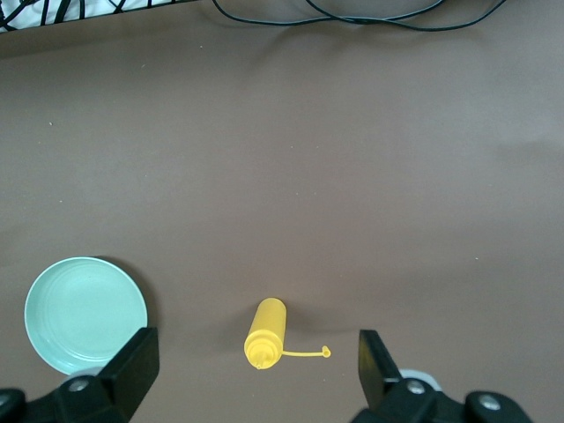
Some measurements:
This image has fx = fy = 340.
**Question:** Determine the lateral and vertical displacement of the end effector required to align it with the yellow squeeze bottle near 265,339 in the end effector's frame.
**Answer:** Left: 10 millimeters, down: 121 millimeters.

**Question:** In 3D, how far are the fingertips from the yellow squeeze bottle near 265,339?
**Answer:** Around 264 millimeters.

